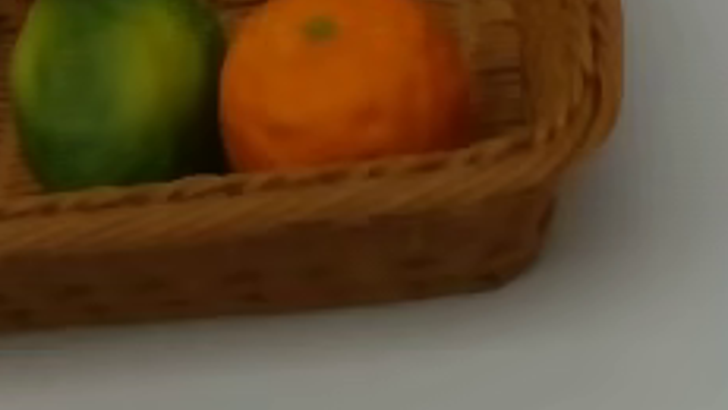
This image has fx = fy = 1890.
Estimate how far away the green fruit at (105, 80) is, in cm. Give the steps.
Physical size: about 6.0 cm
Edges: (10, 90), (217, 69)
Apparent size = sqrt((217 - 10)^2 + (90 - 69)^2) = 208 px
Distance = focal length * physical size / apparent size = 1890 * 6.0 / 208 = 54.5 cm
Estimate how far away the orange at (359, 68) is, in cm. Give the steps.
Physical size: about 6.9 cm
Edges: (220, 85), (461, 56)
Apparent size = sqrt((461 - 220)^2 + (85 - 56)^2) = 243 px
Distance = focal length * physical size / apparent size = 1890 * 6.9 / 243 = 53.7 cm
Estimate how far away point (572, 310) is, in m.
0.547
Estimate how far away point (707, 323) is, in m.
0.535
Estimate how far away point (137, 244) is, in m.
0.502
